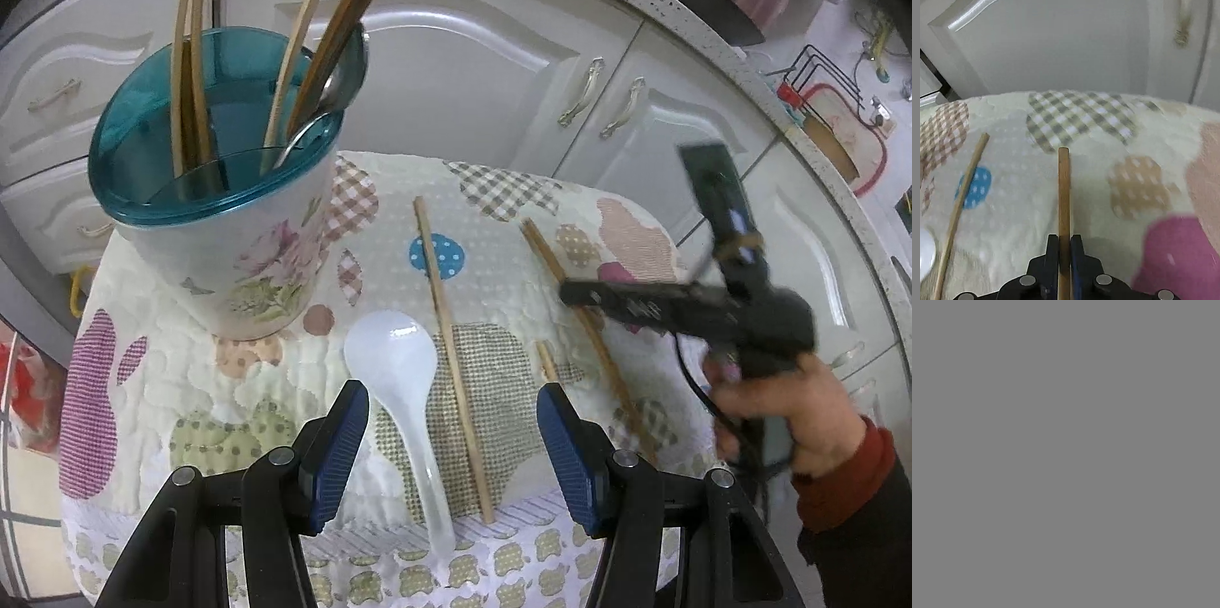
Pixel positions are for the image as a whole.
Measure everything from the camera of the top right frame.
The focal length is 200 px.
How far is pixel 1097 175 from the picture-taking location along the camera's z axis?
5.69 inches

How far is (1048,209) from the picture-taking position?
137 millimetres

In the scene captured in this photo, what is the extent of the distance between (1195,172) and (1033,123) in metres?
0.146

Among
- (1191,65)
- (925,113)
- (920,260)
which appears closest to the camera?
(920,260)

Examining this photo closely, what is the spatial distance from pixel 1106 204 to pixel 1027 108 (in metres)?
0.124

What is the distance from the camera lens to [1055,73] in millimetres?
294

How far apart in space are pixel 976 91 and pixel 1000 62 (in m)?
0.102

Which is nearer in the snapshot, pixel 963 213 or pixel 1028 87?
pixel 963 213

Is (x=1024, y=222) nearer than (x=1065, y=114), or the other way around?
(x=1024, y=222)

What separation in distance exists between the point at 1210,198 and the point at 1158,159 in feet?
0.166

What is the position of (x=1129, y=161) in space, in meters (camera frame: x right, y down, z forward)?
(0.045, 0.007, 0.146)

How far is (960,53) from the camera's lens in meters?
0.271

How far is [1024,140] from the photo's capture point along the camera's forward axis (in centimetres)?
17.6

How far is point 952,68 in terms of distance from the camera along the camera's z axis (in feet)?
0.989

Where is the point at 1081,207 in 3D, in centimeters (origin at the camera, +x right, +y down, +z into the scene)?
(0.8, 4.0, 13.4)

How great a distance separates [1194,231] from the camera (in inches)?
4.24

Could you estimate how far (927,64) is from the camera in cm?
28.5
